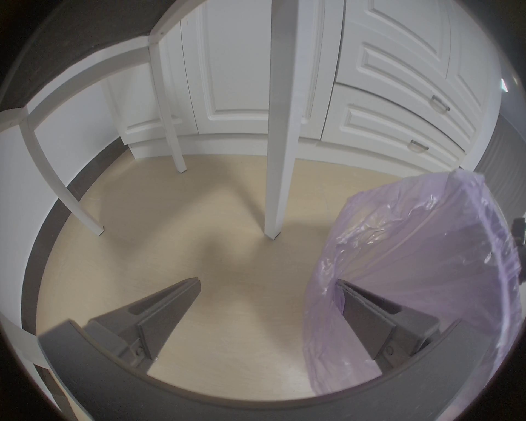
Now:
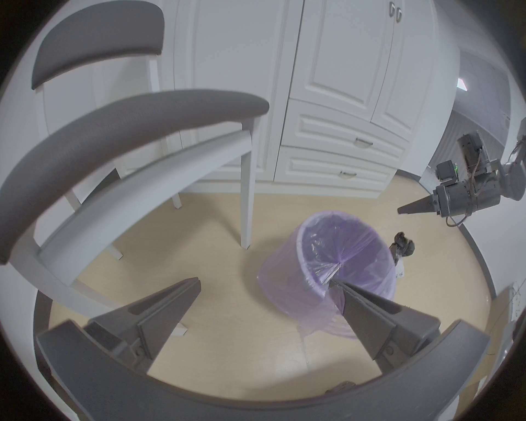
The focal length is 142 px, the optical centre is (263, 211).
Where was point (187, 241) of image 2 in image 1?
[182, 217]
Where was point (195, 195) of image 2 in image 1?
[206, 156]
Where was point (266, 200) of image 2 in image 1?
[307, 167]
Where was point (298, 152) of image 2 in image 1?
[360, 98]
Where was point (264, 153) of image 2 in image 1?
[309, 92]
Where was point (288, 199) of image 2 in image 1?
[338, 170]
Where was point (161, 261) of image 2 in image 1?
[141, 243]
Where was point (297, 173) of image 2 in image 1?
[355, 131]
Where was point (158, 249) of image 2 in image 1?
[142, 224]
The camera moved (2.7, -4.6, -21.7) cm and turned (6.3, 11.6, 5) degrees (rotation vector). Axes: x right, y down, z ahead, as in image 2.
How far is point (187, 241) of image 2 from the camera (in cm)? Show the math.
In image 1: (182, 217)
Lens distortion: too large to triangulate
Depth ≈ 48.2 cm
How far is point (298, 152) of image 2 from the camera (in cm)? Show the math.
In image 1: (360, 98)
Lens distortion: too large to triangulate
Depth ≈ 57.8 cm
